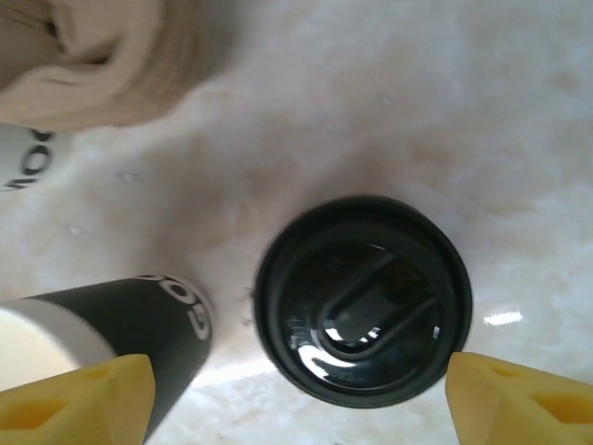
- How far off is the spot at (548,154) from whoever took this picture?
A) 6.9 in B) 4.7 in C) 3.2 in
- A)
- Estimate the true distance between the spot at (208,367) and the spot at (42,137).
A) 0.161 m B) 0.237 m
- A)
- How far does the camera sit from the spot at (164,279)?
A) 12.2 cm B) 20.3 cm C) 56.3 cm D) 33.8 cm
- B)
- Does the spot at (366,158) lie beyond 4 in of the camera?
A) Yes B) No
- A)
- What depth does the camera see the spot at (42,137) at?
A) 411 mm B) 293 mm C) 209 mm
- C)
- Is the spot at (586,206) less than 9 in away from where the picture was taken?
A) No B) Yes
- B)
